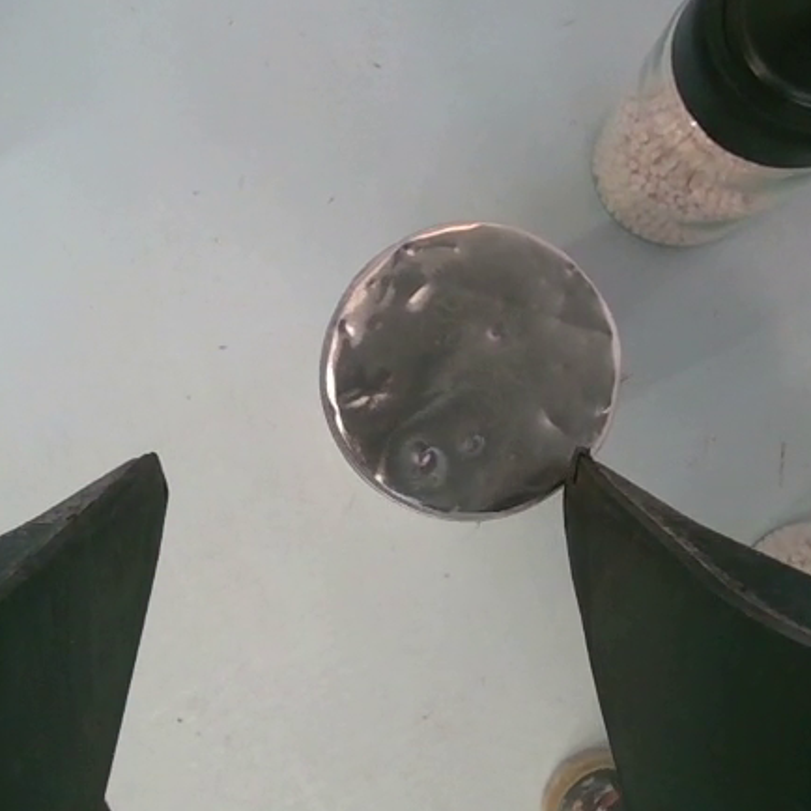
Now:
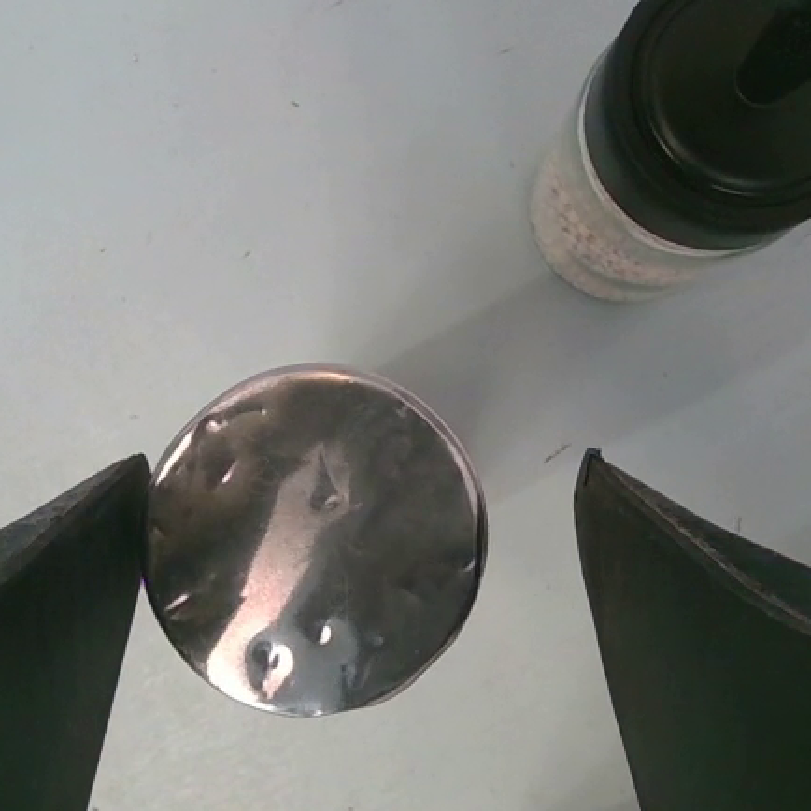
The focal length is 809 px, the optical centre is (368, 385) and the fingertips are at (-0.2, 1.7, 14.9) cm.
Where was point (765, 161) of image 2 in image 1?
out of view
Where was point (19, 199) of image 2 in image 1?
[116, 146]
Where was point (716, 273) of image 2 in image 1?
[771, 210]
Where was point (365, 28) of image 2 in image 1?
[441, 0]
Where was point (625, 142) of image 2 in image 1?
[718, 63]
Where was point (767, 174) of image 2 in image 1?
out of view
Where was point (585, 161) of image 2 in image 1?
[671, 93]
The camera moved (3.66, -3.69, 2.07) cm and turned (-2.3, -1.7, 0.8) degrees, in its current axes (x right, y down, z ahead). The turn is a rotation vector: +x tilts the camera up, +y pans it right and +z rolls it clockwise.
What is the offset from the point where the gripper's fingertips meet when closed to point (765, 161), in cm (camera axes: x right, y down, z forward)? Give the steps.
In image 1: out of view, so can't triangulate
Depth by eye ≈ 16.7 cm
Right of the camera = (x − centre x) × depth ÷ focal length = (765 − 368) × 16.7 ÷ 809 = 8.2 cm
Down from the camera = (y − centre y) × depth ÷ focal length = (161 − 385) × 16.7 ÷ 809 = -4.6 cm
From the fingertips = (right, down, depth) − fingertips = (8.2, -4.6, 16.7) − (-0.2, 1.7, 14.9) = (8.4, -6.3, 1.8) cm
Between the fingers? no
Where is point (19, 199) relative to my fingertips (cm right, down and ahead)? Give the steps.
In image 1: (116, 146)
Lens distortion: small
Corrected for the turn = (116, 146) rotated by (2.3, 1.7, -0.8) degrees = (136, 116)
Disparity in x = 136 − 19 = 117 px
Pixels from centre = 136 − 368 = -232 px
Depth = (focal length × move right − pixels from centre × move ahead) ÷ disparity = (809 × 3.66 − (-232) × 2.07) ÷ 117 = (2960.94 − (-480.24)) ÷ 117 = 3441.18 ÷ 117 = 29.4 cm
Right of the camera = (x − centre x) × depth ÷ focal length = (19 − 368) × 29.4 ÷ 809 = -12.7 cm
Down from the camera = (y − centre y) × depth ÷ focal length = (199 − 385) × 29.4 ÷ 809 = -6.8 cm
From the fingertips = (right, down, depth) − fingertips = (-12.7, -6.8, 29.4) − (-0.2, 1.7, 14.9) = (-12.5, -8.5, 14.5) cm
Between the fingers? no
